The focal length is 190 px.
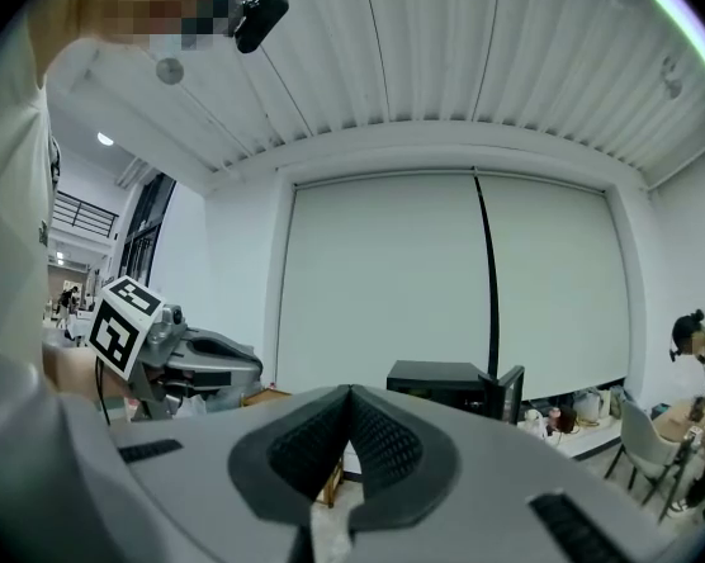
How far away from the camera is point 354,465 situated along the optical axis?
1064mm

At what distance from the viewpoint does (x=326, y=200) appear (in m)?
1.821

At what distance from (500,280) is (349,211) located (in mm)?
1411

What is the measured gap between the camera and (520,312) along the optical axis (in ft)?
3.921

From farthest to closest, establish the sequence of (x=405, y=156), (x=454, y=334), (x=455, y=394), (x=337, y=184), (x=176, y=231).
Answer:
(x=176, y=231), (x=337, y=184), (x=405, y=156), (x=454, y=334), (x=455, y=394)

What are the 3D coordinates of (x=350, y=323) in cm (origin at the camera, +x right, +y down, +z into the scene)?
(-1.5, 34.1, 151.1)

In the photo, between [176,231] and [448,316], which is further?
[176,231]

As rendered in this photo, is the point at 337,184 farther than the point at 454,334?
Yes

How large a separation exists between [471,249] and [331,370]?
1510mm

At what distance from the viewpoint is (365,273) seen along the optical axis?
5.159ft

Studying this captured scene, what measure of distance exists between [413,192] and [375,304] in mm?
1075

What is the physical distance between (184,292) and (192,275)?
234 mm

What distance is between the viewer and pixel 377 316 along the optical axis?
4.847 ft

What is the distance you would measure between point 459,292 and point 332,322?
40.86 inches

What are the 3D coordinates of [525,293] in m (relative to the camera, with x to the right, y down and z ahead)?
(1.361, 0.075, 1.212)

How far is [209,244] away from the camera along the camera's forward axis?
1.896 meters

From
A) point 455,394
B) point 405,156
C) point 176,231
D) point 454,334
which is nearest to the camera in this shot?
point 455,394

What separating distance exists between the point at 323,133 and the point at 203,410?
244.9 centimetres

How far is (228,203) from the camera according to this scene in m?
1.958

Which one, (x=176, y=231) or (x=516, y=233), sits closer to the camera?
(x=516, y=233)

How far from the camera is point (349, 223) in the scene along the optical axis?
1704 millimetres

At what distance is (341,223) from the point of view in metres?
1.723

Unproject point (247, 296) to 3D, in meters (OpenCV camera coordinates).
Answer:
(-0.932, 0.122, 1.582)
